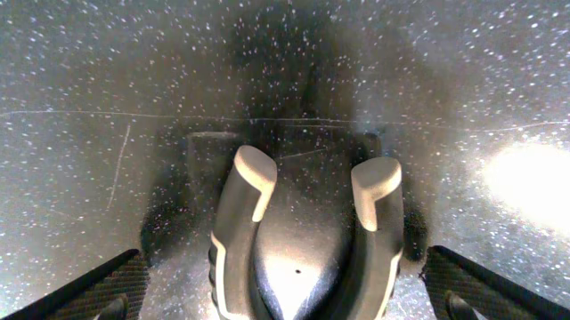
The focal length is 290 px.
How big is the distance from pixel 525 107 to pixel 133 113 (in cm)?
11.3

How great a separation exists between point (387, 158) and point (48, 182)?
0.102 meters

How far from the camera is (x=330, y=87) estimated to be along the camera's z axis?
0.262ft

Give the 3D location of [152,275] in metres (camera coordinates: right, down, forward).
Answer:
(-0.044, 0.040, 0.101)

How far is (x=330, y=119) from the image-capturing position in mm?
83

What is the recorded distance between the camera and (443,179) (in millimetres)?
90

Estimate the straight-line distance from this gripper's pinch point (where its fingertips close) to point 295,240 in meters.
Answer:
0.010

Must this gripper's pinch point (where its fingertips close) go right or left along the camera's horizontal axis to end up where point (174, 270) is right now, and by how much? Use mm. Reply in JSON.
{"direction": "left", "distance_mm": 37}

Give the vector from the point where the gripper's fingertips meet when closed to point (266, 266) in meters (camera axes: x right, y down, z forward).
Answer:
(-0.004, 0.001, 0.004)

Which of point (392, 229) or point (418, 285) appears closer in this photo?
point (392, 229)

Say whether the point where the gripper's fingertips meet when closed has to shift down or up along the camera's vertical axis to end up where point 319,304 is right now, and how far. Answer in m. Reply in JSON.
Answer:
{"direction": "down", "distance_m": 0.018}

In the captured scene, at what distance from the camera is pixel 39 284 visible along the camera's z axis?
0.333 feet

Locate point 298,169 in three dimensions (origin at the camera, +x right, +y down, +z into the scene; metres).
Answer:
(0.006, 0.003, 0.088)

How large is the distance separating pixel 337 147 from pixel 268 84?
0.027 meters

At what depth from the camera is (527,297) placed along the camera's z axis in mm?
62

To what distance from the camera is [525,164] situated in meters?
0.089

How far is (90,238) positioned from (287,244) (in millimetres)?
66

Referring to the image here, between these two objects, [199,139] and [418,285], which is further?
[418,285]

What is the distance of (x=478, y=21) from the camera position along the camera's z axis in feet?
0.245

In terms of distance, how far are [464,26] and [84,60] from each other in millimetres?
101

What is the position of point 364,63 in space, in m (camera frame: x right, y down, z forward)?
(0.023, -0.026, 0.078)

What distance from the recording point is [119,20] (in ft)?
0.239

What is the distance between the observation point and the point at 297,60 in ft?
0.253

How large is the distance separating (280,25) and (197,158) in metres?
0.044

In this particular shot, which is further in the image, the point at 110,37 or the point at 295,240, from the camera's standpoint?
the point at 295,240
